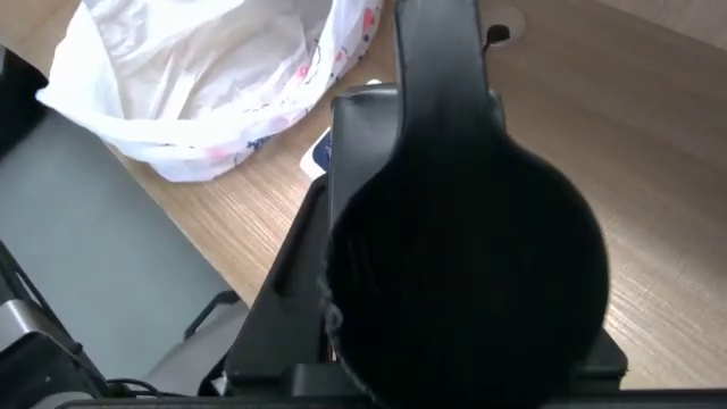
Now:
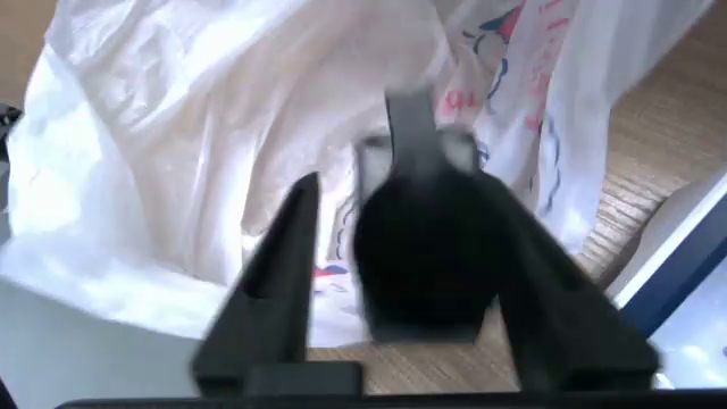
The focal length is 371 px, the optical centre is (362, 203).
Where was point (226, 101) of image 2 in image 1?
[181, 54]
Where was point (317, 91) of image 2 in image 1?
[234, 58]
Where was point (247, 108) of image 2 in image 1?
[192, 60]
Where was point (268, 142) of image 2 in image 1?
[202, 80]
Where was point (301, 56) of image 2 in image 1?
[228, 38]
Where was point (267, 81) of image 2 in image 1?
[206, 48]
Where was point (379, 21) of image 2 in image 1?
[273, 29]
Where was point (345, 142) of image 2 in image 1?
[245, 86]
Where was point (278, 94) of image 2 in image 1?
[211, 56]
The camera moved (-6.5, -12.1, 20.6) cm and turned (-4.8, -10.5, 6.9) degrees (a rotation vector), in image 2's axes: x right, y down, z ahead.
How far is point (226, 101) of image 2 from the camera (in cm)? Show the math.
In image 1: (181, 54)
Lens distortion: small
Without the rotation = (181, 54) rotated by (4.8, 10.5, -6.9) degrees = (237, 47)
Parallax in y = 47 - 101 = -54 px
Pixels from centre = 47 - 203 = -156 px
Depth = (focal length * move down - pixels from centre * move ahead) / parallax = (371 * (-12.1) - (-156) * 20.6) / (-54) = (-4489.1 - (-3213.6)) / (-54) = -1275.5 / (-54) = 23.6 cm
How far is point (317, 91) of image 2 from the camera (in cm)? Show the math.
In image 1: (234, 58)
Lens distortion: small
Without the rotation = (234, 58) rotated by (4.8, 10.5, -6.9) degrees = (285, 42)
Parallax in y = 42 - 91 = -49 px
Pixels from centre = 42 - 203 = -161 px
Depth = (focal length * move down - pixels from centre * move ahead) / parallax = (371 * (-12.1) - (-161) * 20.6) / (-49) = (-4489.1 - (-3316.6)) / (-49) = -1172.5 / (-49) = 23.9 cm
